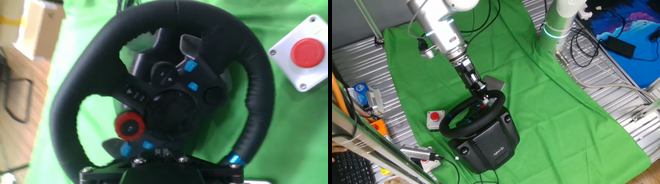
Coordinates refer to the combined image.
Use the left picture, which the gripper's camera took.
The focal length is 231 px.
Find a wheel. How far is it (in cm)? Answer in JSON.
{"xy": [77, 76], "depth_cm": 22.9}
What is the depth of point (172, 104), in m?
0.287
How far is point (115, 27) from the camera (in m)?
0.225
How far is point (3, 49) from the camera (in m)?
2.409
